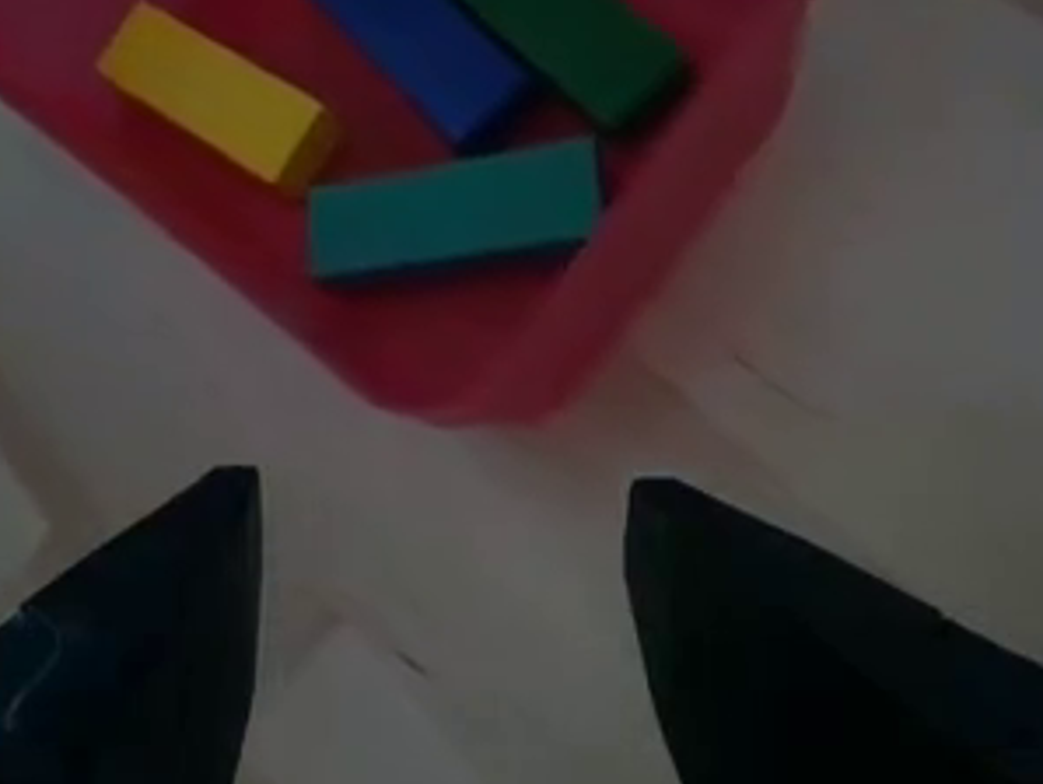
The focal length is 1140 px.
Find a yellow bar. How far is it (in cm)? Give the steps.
Pixel: (257, 120)
Opposite edges: (196, 134), (243, 61)
Size in the image = √((243 − 196)² + (134 − 61)²) = 87 px
Physical size ≈ 2.3 cm
Distance from the camera = focal length × physical size / size in the image = 1140 × 2.3 / 87 = 30.1 cm
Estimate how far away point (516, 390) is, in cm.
22.4
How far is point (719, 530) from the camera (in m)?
0.090
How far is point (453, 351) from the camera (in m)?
0.277
